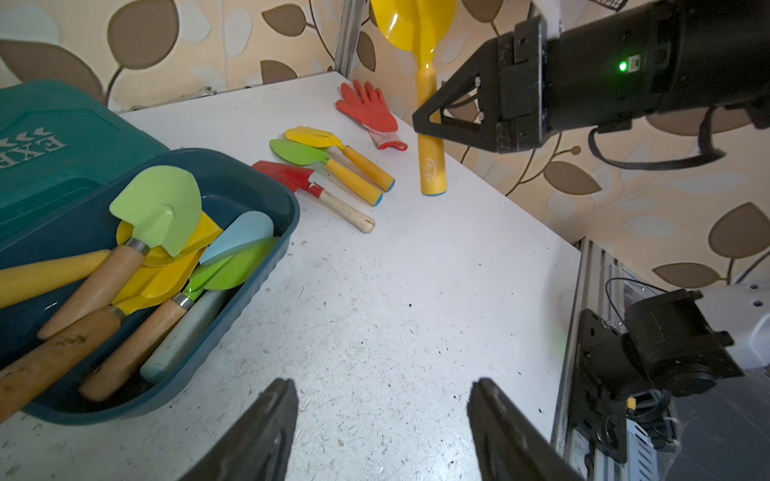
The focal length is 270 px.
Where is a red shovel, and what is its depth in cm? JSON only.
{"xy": [292, 176], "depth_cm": 39.6}
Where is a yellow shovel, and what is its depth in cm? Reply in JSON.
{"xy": [413, 22], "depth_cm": 21.4}
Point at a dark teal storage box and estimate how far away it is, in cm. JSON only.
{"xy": [78, 229], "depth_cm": 23.7}
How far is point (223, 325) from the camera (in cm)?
23.1
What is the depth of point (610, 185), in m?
0.543
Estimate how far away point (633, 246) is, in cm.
56.9
